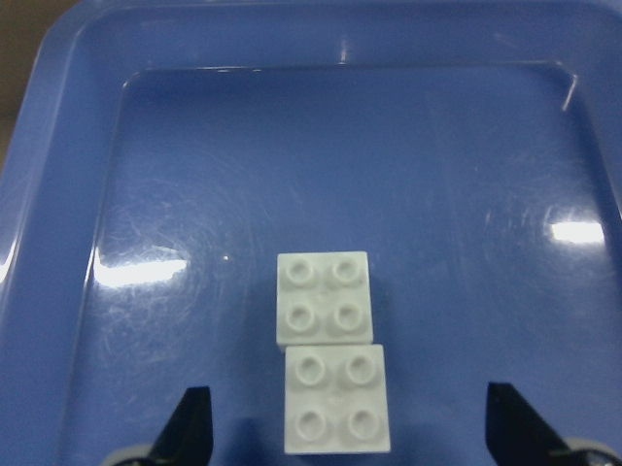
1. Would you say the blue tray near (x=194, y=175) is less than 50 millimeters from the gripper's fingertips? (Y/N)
N.
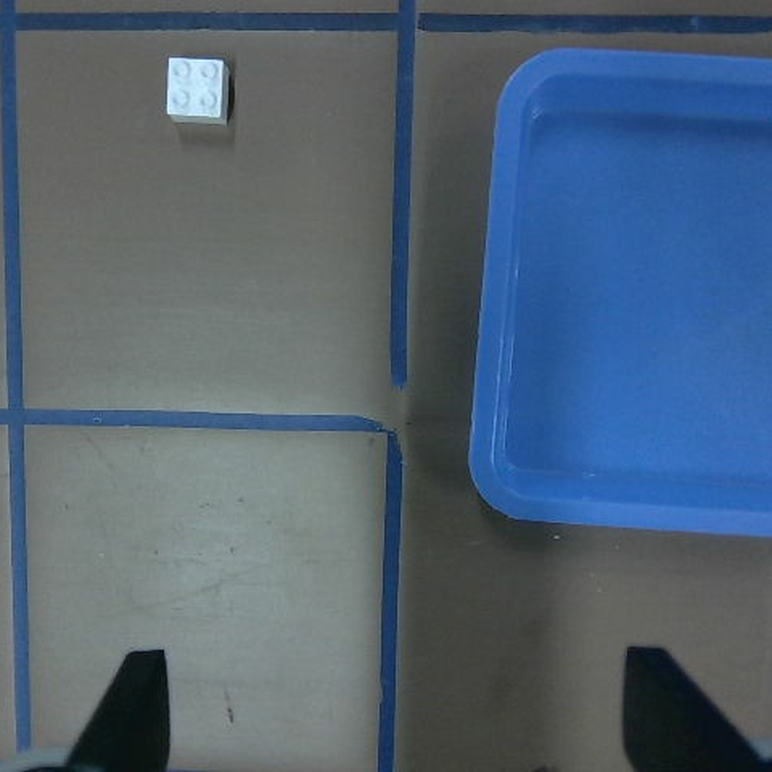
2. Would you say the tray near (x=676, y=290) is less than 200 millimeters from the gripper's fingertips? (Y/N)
N.
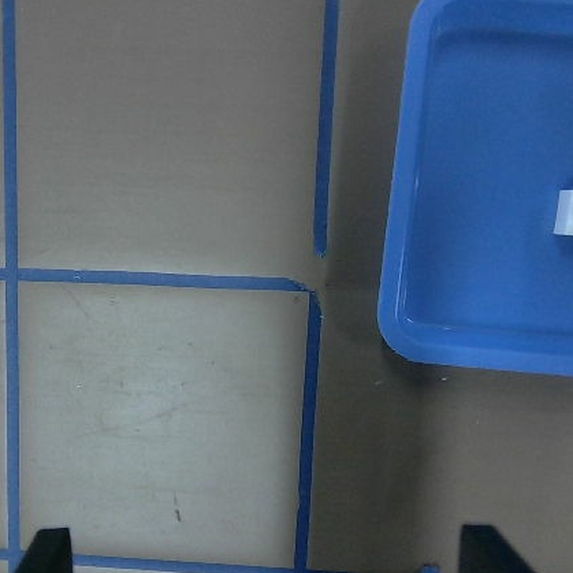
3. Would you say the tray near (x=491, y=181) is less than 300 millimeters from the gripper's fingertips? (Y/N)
N.
